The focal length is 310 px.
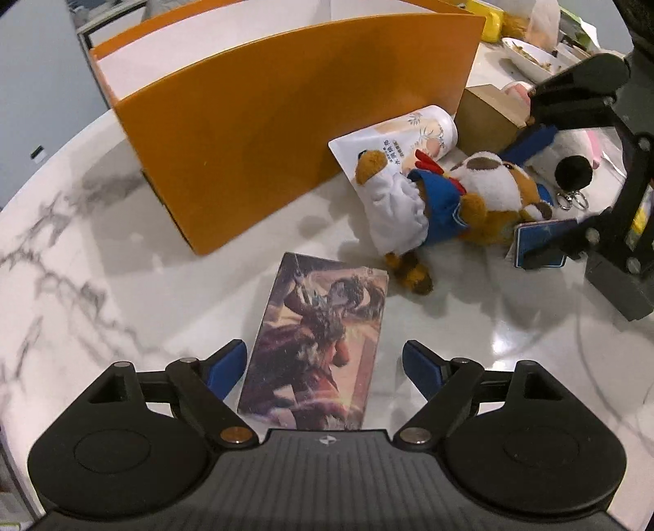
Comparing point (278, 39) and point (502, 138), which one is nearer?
point (278, 39)

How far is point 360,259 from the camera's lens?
16.8 centimetres

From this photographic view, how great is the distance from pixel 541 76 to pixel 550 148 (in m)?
0.261

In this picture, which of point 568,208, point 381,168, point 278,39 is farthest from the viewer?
point 568,208

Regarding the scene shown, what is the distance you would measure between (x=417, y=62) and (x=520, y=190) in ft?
0.346

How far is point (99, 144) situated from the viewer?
228mm

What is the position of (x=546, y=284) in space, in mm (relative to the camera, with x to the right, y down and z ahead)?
(143, 5, 160)

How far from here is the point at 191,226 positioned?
0.468 ft

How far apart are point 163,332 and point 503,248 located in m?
0.209

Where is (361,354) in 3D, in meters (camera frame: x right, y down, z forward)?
(0.015, 0.034, 0.128)

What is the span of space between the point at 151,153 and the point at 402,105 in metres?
0.162

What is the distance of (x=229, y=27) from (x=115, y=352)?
293 mm

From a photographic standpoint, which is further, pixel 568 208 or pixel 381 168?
pixel 568 208

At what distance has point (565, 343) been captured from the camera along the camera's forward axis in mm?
142

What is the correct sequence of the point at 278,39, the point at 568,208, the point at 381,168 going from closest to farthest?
1. the point at 278,39
2. the point at 381,168
3. the point at 568,208

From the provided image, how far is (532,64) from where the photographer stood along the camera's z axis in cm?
27.3

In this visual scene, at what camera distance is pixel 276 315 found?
0.136 meters

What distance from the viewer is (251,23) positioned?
0.217 meters

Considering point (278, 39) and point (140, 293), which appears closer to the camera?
point (278, 39)

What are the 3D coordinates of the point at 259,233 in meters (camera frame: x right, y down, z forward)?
(-0.040, -0.025, 0.175)

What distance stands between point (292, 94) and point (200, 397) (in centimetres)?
12.9

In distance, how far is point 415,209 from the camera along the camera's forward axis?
0.444 ft

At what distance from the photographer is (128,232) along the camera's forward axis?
176 mm
